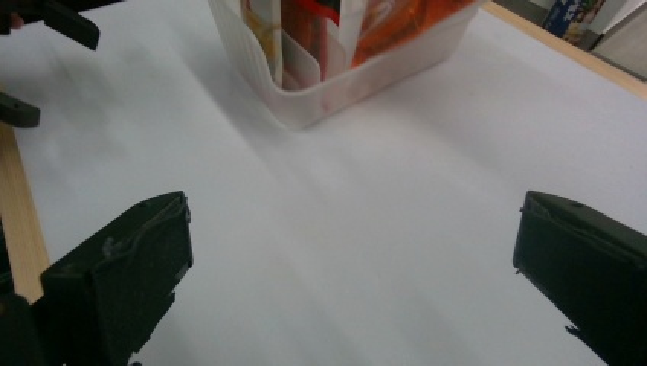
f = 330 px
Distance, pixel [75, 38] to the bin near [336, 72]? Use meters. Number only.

0.237

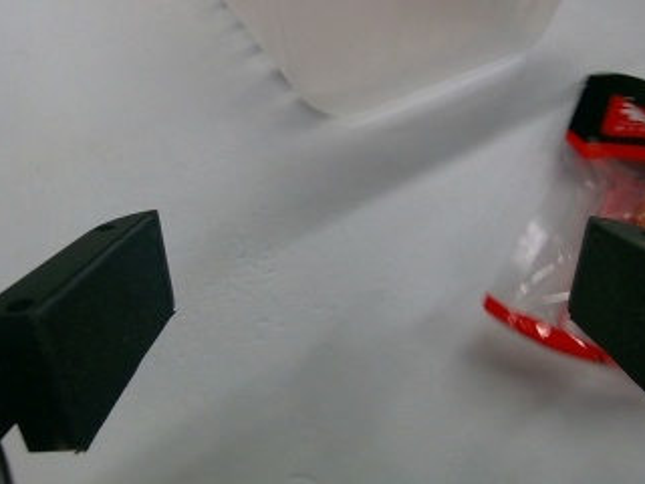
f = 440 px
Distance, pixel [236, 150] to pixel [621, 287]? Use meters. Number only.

0.152

